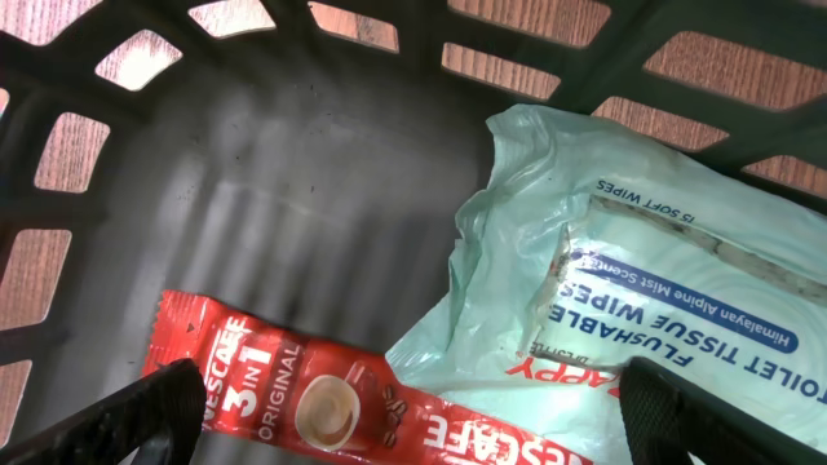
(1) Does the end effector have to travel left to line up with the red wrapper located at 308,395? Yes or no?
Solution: Yes.
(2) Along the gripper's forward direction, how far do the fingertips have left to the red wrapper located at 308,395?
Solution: Roughly 0.5 in.
